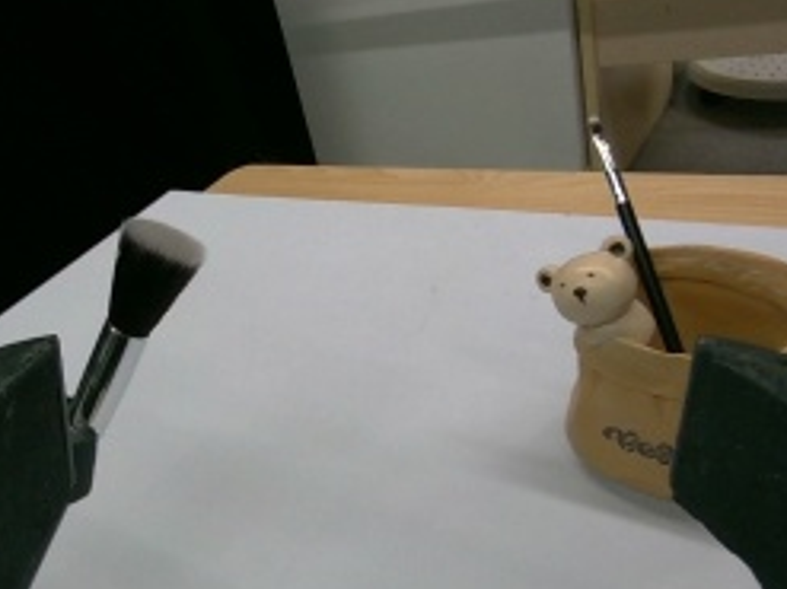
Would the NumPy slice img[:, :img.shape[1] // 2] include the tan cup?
no

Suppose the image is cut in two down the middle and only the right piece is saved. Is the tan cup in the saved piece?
yes

